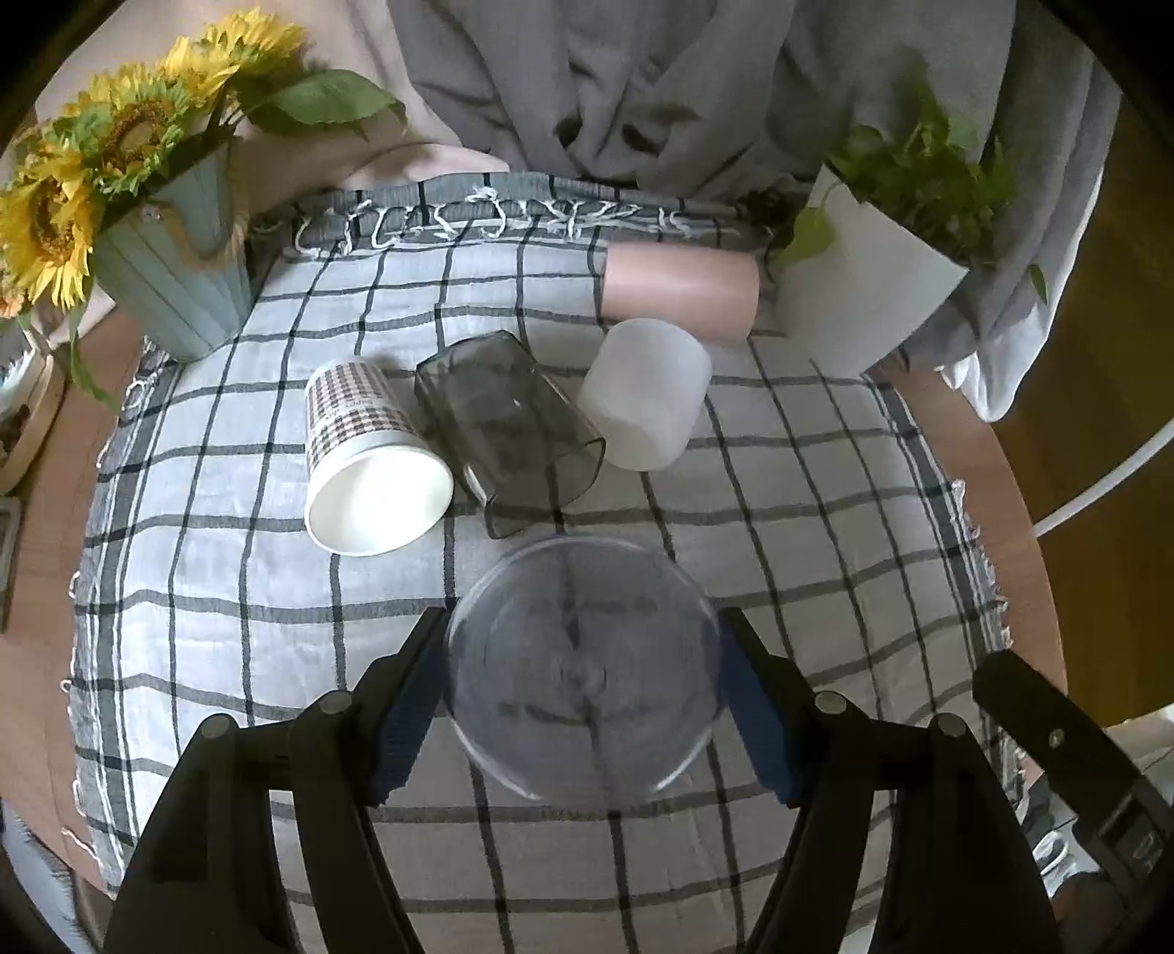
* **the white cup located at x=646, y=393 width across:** 0.062 m
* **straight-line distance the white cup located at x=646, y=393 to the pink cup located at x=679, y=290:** 0.111 m
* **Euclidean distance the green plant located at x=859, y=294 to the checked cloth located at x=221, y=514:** 0.453 m
